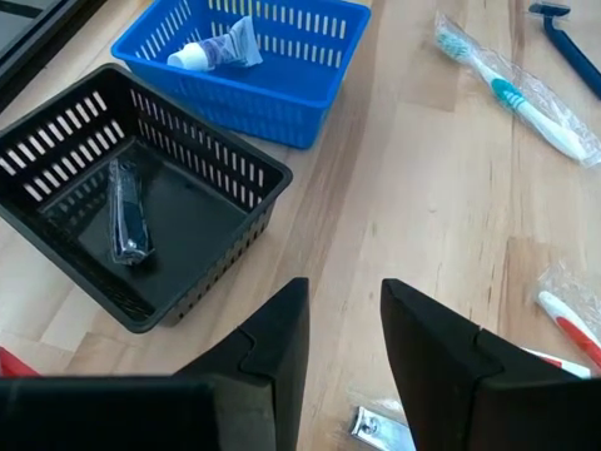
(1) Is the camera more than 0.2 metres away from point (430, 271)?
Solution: yes
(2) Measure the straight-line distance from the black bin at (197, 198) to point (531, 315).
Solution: 0.224 metres
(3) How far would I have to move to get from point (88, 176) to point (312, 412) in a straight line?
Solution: 0.216 metres
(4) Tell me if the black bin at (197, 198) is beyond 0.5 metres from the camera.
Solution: no
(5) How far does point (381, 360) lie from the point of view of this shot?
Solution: 0.225 metres
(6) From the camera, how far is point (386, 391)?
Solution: 0.216 metres
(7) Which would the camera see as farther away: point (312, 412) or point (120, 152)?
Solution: point (120, 152)
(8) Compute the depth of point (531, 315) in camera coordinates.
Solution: 0.238 metres
